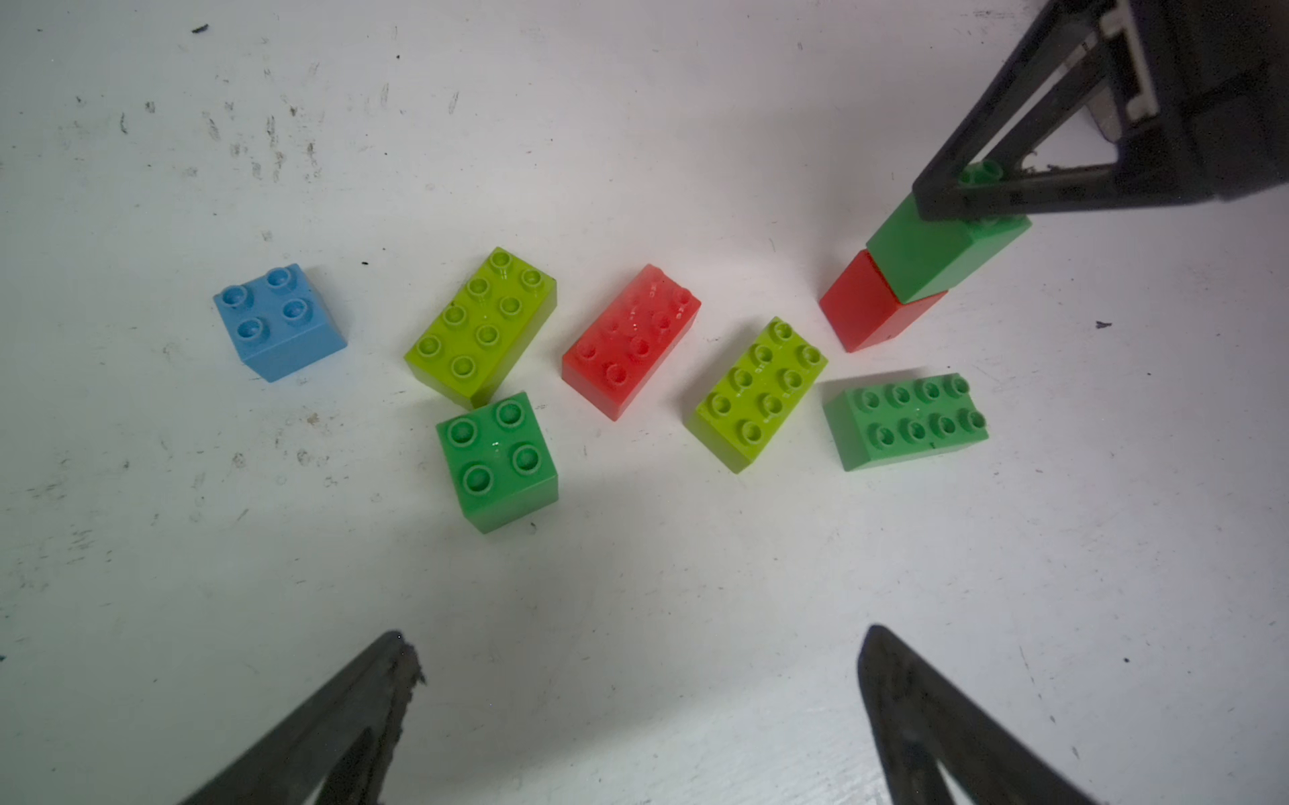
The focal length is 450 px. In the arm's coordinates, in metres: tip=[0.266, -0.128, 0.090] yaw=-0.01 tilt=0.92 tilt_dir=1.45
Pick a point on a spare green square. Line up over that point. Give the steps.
Spare green square: pixel (499, 459)
Spot straight below the gripper: (608, 641)
Gap right in the image ~ -0.041 m
Gap up in the image ~ 0.052 m
Image right, in the arm's axes = (cos(yaw), sin(yaw)) = (cos(-0.01), sin(-0.01)) = (1.000, -0.010)
Image up, in the arm's axes = (-sin(yaw), cos(yaw)) = (0.010, 1.000)
Move = gap right * image right + gap up * image up = -0.041 * (1.000, -0.010) + 0.052 * (0.010, 1.000) = (-0.040, 0.052) m
Target = tip + move = (0.266, -0.128) + (-0.040, 0.052) = (0.226, -0.076) m
Length of the move = sqrt((-0.040)**2 + 0.052**2) = 0.066 m
Lined up before the move (within 0.02 m)? 0.066 >= 0.02, so no
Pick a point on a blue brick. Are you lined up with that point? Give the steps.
Blue brick: pixel (280, 320)
Spot straight below the gripper: (608, 641)
Gap right in the image ~ -0.132 m
Gap up in the image ~ 0.107 m
Image right, in the arm's axes = (cos(yaw), sin(yaw)) = (cos(-0.01), sin(-0.01)) = (1.000, -0.010)
Image up, in the arm's axes = (-sin(yaw), cos(yaw)) = (0.010, 1.000)
Move = gap right * image right + gap up * image up = -0.132 * (1.000, -0.010) + 0.107 * (0.010, 1.000) = (-0.131, 0.108) m
Target = tip + move = (0.266, -0.128) + (-0.131, 0.108) = (0.135, -0.020) m
Length of the move = sqrt((-0.131)**2 + 0.108**2) = 0.170 m
Lined up (within 0.02 m)? 0.170 >= 0.02, so no
